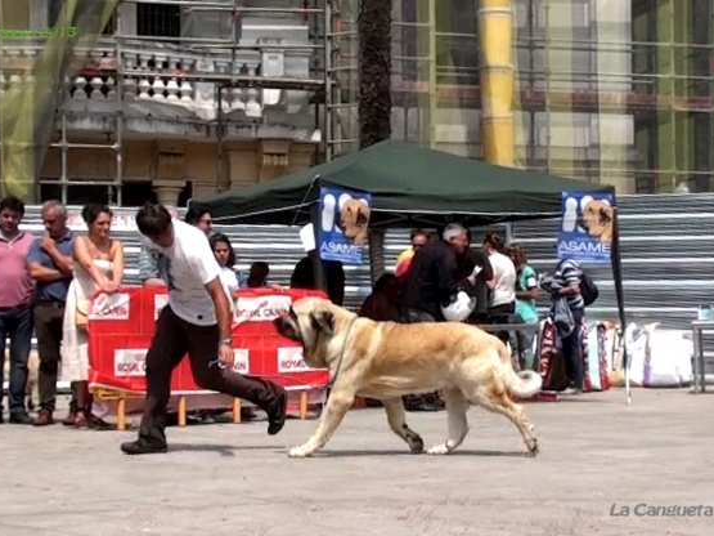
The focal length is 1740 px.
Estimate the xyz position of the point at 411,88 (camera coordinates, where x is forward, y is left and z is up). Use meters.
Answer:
(25.57, -0.80, 2.64)

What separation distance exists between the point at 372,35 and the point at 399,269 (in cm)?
306

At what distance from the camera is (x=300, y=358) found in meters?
15.3

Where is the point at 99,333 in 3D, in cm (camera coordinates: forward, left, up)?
(1406, 208, -53)

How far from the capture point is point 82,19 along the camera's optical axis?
23.4 metres

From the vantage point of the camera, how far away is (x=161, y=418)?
466 inches

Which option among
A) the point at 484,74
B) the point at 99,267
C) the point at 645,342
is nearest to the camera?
the point at 99,267

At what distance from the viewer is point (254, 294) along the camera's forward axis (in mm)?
14958

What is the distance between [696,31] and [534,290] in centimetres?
893

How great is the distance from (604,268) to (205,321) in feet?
36.4

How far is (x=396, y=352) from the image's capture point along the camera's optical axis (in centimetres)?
1170

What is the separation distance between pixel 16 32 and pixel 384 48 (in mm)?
5943

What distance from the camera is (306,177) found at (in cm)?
1611

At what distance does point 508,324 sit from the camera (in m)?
17.7

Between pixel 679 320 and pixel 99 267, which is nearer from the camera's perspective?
pixel 99 267

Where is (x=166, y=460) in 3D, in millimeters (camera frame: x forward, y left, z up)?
(11371, 1247, -1259)

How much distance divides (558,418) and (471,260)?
185cm

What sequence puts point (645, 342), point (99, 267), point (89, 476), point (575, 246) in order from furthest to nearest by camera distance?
point (645, 342), point (575, 246), point (99, 267), point (89, 476)

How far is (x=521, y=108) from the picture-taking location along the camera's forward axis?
85.9 feet

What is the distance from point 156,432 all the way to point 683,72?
1687cm

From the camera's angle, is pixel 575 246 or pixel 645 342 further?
pixel 645 342

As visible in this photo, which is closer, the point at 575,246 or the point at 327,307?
the point at 327,307

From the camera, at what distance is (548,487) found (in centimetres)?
992
